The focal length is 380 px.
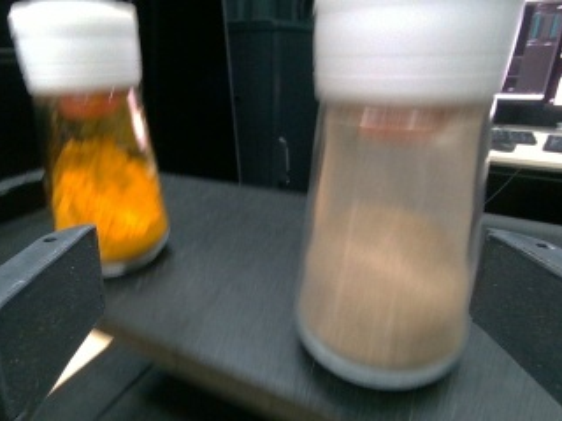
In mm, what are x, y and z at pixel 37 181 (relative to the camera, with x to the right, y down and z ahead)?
(-187, -22, 278)

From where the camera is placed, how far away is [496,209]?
1.908m

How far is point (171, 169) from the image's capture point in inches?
55.85

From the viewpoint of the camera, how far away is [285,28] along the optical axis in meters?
1.538

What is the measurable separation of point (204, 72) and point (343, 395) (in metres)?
1.254

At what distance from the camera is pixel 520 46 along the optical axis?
161.5 centimetres

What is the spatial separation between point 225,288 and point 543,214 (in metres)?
2.028

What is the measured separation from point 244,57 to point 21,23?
1490 millimetres

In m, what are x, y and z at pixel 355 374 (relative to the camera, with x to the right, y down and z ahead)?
(0.028, 0.063, 0.148)

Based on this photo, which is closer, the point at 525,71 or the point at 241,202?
the point at 241,202

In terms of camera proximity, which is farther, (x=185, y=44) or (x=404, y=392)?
(x=185, y=44)

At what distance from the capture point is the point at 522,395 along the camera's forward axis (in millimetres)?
146

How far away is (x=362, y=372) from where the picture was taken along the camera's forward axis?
14.7cm

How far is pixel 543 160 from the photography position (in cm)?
130.6

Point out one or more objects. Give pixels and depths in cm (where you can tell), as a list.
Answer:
- orange-filled jar [102, 149]: 18.3 cm
- brown-filled jar [397, 218]

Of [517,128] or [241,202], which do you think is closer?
[241,202]

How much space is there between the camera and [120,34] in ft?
0.577

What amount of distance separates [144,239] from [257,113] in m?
1.455
